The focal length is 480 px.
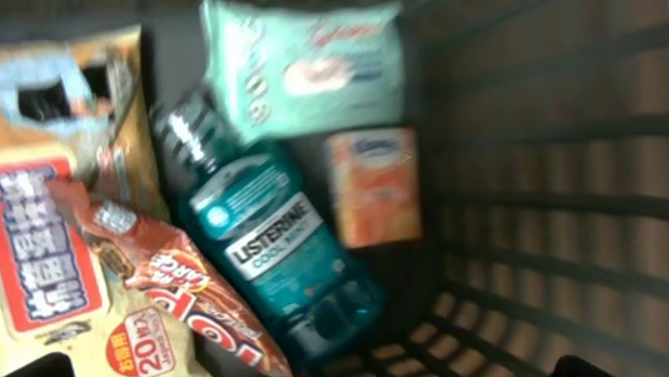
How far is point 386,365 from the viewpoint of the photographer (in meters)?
0.302

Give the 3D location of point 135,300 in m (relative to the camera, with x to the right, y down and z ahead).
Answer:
(-0.115, 0.064, 0.268)

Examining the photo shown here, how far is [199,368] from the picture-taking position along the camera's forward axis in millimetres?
283

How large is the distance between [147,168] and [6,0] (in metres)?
0.107

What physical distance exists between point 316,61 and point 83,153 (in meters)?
0.147

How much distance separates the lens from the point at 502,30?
272 mm

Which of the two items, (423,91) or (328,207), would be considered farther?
(423,91)

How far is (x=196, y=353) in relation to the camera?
0.295m

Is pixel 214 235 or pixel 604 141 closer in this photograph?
pixel 604 141

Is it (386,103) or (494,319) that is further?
(386,103)

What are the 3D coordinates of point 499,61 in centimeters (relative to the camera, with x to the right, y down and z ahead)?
(9.2, -7.1, 28.0)

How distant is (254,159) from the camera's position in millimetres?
286

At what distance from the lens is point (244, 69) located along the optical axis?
0.955ft

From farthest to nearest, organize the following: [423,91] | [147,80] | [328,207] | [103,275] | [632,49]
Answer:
[423,91]
[328,207]
[147,80]
[103,275]
[632,49]

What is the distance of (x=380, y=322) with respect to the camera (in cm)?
34.2

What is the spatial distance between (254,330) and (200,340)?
0.169 feet

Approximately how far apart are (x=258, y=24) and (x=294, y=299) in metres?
0.167

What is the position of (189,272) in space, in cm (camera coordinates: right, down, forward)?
(-7.9, 4.6, 25.5)

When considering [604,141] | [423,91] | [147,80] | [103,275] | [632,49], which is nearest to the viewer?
[632,49]

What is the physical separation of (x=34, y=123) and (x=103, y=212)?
63 millimetres

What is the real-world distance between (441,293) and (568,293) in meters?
0.104

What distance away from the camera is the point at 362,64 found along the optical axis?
12.45 inches

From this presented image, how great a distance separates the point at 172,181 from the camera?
0.294 metres
